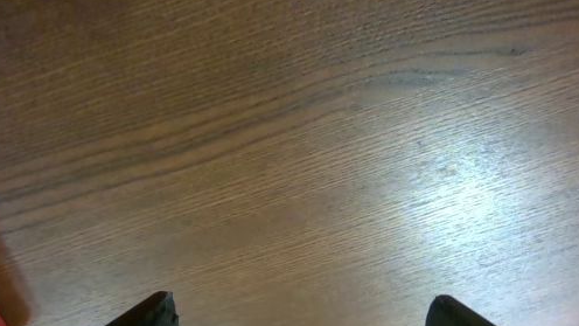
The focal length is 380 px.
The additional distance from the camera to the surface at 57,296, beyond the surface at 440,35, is 4.3 centimetres.
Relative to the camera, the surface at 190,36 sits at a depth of 19.1 centimetres.
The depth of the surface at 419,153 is 22.6 centimetres.
